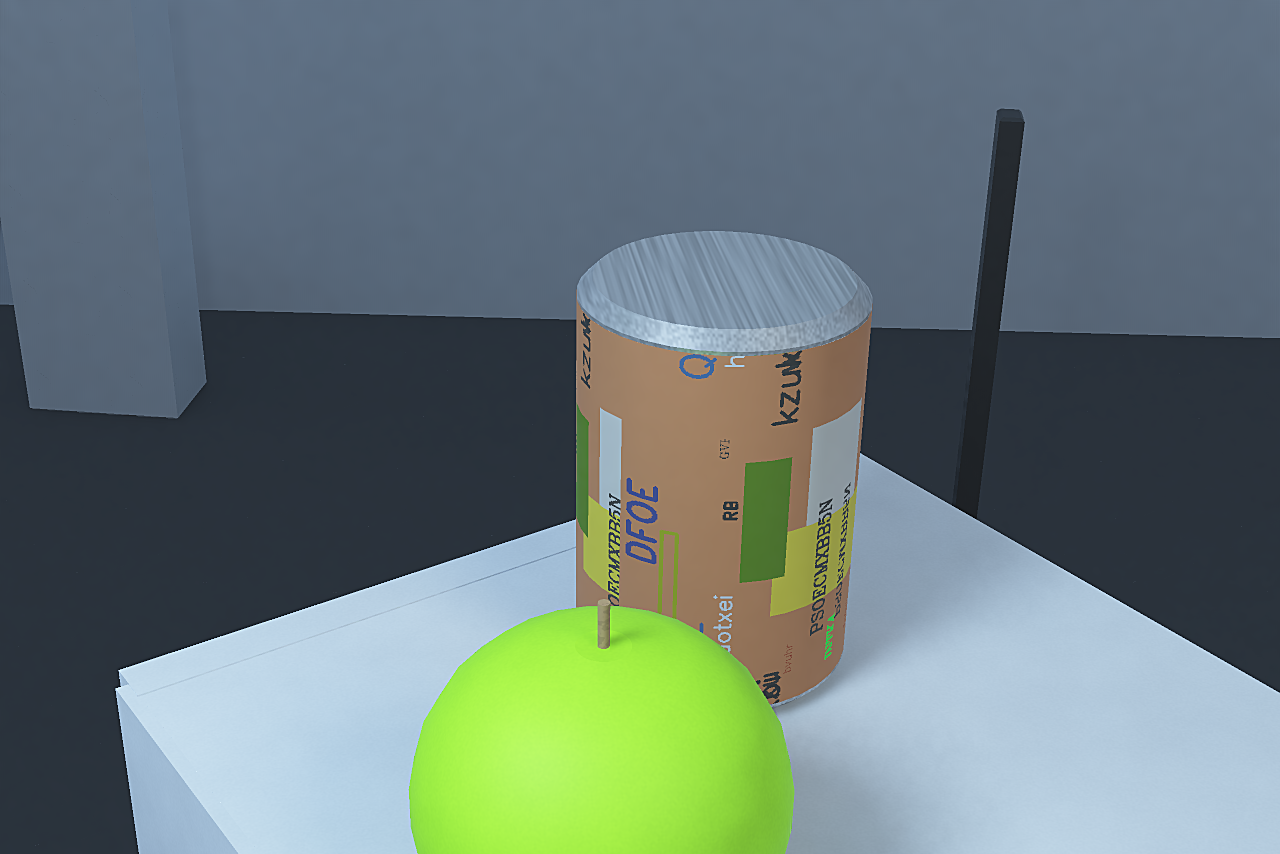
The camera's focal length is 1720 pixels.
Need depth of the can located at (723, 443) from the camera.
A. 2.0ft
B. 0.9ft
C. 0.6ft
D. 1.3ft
D
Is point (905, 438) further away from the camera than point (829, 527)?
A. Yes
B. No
A
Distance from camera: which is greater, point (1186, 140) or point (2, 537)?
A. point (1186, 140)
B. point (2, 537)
A
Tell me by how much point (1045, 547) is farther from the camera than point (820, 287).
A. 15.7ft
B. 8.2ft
B
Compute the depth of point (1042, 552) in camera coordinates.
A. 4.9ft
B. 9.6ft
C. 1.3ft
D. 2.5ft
B
